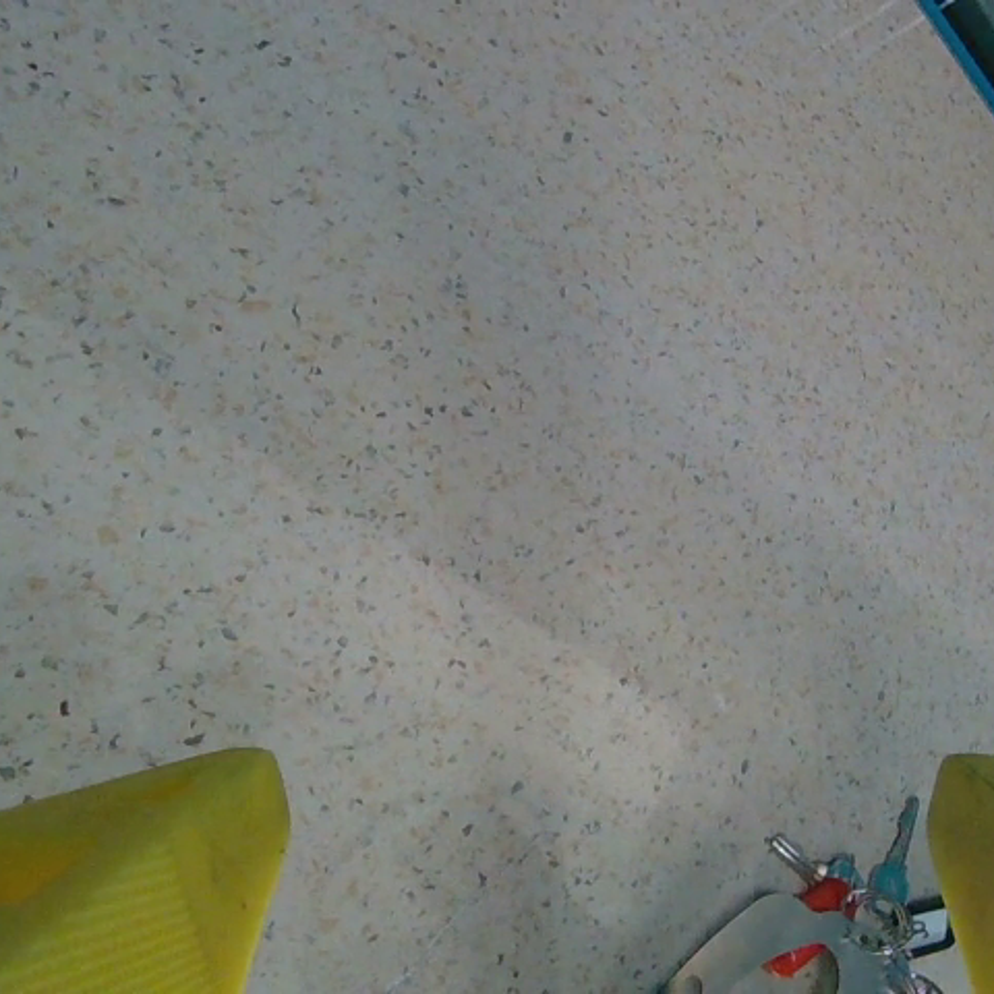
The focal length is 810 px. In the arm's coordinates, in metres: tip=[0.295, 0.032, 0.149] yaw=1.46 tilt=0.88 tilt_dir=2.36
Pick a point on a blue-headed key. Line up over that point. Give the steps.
Blue-headed key: at (887, 881)
Spot straight below the gripper: (276, 707)
Error right in the image ~ 0.246 m
Error up in the image ~ -0.080 m
Image right, in the arm's axes = (cos(yaw), sin(yaw)) = (cos(1.46), sin(1.46)) = (0.111, 0.994)
Image up, in the arm's axes = (-sin(yaw), cos(yaw)) = (-0.994, 0.111)
Move = error right * image right + error up * image up = 0.246 * (0.111, 0.994) + (-0.080) * (-0.994, 0.111) = (0.107, 0.236) m
Goal = tip + move = (0.295, 0.032) + (0.107, 0.236) = (0.402, 0.268) m
Distance to move = sqrt(0.107**2 + 0.236**2) = 0.259 m
Lined up to begin with (within 0.02 m)? 0.259 >= 0.02, so no
